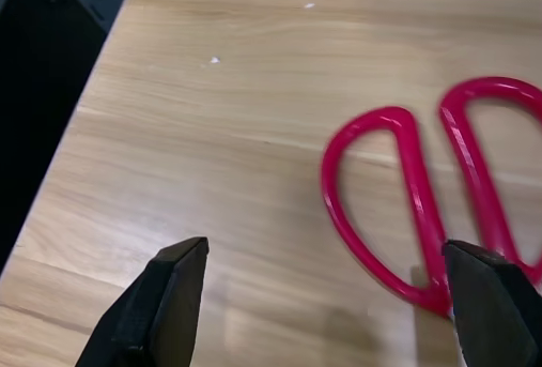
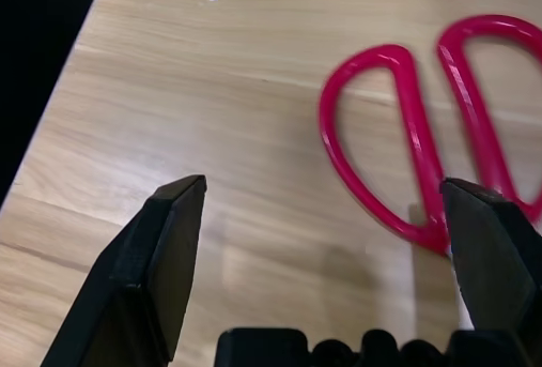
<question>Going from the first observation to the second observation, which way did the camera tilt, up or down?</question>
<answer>down</answer>
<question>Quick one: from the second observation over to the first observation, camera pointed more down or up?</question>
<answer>up</answer>
